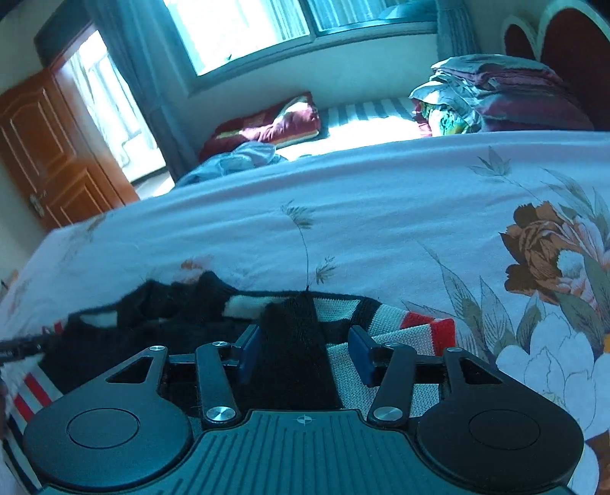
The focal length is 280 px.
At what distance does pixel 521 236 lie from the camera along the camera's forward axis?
0.193 metres

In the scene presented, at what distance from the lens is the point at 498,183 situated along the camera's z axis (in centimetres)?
24.1

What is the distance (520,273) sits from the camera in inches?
6.82

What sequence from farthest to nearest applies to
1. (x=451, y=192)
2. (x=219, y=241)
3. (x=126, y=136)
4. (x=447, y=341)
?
(x=126, y=136), (x=219, y=241), (x=451, y=192), (x=447, y=341)

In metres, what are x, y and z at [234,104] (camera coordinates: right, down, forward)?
(-0.451, -1.010, 1.571)

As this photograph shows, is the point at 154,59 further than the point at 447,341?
Yes

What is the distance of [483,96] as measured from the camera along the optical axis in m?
0.598

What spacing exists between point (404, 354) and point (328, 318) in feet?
0.375

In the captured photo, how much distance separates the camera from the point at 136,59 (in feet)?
3.933

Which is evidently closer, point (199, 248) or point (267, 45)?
point (199, 248)

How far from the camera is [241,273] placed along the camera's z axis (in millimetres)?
267

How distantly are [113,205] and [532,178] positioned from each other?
9.141ft

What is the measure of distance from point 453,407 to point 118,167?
296.4 cm

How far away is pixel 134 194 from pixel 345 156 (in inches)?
106.53

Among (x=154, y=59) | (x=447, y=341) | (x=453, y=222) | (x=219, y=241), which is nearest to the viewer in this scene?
(x=447, y=341)

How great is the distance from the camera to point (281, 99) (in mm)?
1538

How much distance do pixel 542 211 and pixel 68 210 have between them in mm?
2623

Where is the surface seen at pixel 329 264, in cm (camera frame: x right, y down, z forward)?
(2.1, 0.1, 24.3)

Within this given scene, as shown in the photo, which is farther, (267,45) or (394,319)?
(267,45)

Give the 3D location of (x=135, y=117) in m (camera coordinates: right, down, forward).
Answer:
(-2.367, -2.029, 3.073)

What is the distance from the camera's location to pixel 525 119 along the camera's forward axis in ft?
1.698

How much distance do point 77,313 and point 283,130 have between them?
1144mm

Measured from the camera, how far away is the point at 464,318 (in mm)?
170
